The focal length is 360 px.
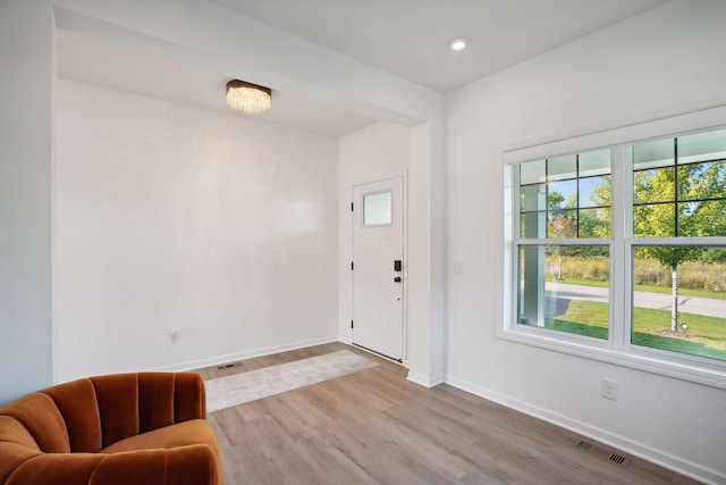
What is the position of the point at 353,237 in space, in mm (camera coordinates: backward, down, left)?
(-4688, -59, 126)

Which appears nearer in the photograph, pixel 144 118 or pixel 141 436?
pixel 141 436

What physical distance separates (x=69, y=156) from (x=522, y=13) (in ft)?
12.3

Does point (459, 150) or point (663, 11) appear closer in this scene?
point (663, 11)

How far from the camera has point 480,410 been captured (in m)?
2.86

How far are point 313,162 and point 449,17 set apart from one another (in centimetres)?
271

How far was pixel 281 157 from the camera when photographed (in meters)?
4.39

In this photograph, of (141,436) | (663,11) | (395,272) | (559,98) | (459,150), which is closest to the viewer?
(141,436)

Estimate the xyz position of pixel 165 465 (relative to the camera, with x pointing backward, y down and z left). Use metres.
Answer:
(-1.15, 0.72, 0.64)

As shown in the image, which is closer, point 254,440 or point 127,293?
point 254,440

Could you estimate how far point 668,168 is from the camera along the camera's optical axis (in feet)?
7.38

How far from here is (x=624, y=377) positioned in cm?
231

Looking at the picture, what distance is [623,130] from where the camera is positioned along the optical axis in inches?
90.7

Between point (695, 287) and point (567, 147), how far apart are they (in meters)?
1.18

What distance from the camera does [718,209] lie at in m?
2.07

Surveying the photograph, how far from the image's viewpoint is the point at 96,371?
3289 millimetres

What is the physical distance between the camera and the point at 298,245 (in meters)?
4.54

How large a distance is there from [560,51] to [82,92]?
13.1ft

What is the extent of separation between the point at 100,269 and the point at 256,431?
6.97 ft

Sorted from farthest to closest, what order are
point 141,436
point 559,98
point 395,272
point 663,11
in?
point 395,272 → point 559,98 → point 663,11 → point 141,436

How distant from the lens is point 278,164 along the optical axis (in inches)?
172

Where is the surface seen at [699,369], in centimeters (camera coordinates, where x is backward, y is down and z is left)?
(-205, 73, -193)

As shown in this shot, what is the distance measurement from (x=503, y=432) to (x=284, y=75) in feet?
9.52
